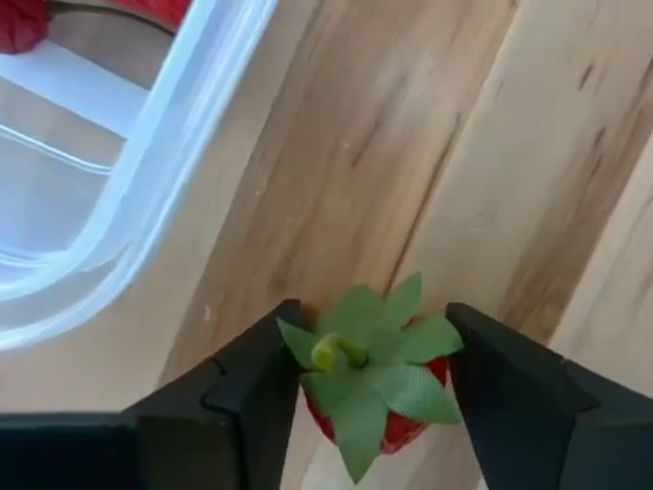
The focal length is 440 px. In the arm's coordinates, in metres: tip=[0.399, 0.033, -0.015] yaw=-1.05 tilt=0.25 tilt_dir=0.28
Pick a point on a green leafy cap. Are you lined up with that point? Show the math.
Green leafy cap: at (373, 368)
Where the gripper would land: (383, 326)
Error right in the image ≈ -0.005 m
Error up in the image ≈ -0.001 m
Image right, in the arm's axes = (cos(yaw), sin(yaw)) = (cos(-1.05), sin(-1.05)) = (0.498, -0.867)
Image up, in the arm's axes = (-sin(yaw), cos(yaw)) = (0.867, 0.498)
Move = error right × image right + error up × image up = -0.005 × (0.498, -0.867) + (-0.001) × (0.867, 0.498) = (-0.003, 0.004) m
Target = tip + move = (0.399, 0.033) + (-0.003, 0.004) = (0.396, 0.037) m
Length of the move = √((-0.003)² + 0.004²) = 0.005 m
Lined up (within 0.02 m)? 0.005 < 0.02, so yes
